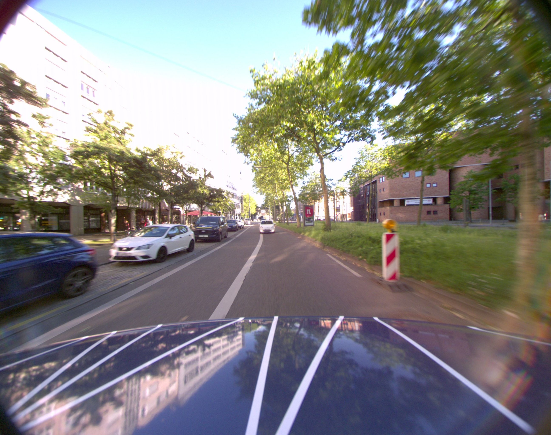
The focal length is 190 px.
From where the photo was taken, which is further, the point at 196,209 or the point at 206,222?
the point at 196,209

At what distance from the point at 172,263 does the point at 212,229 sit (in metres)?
5.52

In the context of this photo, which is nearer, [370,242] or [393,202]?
[370,242]

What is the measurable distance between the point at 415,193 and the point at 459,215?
33.6 ft

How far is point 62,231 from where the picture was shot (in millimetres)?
21672

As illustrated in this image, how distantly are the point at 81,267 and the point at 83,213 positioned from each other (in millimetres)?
24082

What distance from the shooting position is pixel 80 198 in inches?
827

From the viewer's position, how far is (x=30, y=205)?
551 inches

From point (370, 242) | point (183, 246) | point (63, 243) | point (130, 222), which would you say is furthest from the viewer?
point (130, 222)

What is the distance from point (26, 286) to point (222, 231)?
11478 mm

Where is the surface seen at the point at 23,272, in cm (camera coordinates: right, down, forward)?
(-428, 90, 327)

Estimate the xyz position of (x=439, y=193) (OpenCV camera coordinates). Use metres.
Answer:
(38.49, -6.11, 45.59)

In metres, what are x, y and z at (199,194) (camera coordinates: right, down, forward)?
(-9.72, -3.20, 24.43)

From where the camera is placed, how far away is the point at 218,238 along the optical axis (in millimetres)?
13566

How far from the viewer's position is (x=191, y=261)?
832 centimetres

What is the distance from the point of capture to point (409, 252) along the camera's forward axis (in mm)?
5573

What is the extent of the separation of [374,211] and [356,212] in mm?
10133

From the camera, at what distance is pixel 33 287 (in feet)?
11.0

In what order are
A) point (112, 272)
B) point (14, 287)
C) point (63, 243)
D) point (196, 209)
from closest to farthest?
point (14, 287)
point (63, 243)
point (112, 272)
point (196, 209)

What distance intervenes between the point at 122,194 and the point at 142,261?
19.7 metres

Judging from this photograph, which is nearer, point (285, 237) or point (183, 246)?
point (183, 246)

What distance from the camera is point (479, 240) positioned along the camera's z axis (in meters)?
9.98

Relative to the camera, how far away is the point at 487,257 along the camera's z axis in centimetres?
529
